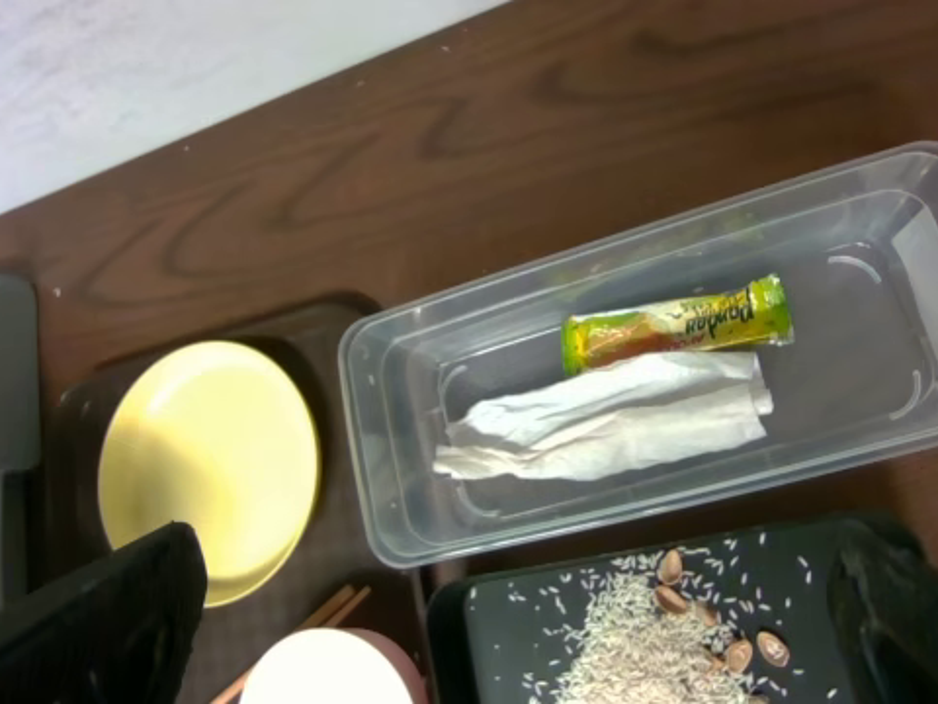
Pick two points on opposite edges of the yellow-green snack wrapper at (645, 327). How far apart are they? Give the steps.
Physical span ≈ 12.9 cm
Edge pixels: (562, 340), (787, 307)
Span in pixels = √((787 − 562)² + (340 − 307)²) = 227 px
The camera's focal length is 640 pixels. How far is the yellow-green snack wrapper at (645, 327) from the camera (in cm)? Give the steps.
Depth = focal length × physical span ÷ span in pixels = 640 × 12.9 ÷ 227 = 36.4 cm
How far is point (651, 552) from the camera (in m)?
0.376
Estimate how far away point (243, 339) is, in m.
0.483
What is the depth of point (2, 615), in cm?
6.5
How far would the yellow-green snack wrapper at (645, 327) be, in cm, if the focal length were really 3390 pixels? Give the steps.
Depth = focal length × physical span ÷ span in pixels = 3390 × 12.9 ÷ 227 = 192.6 cm
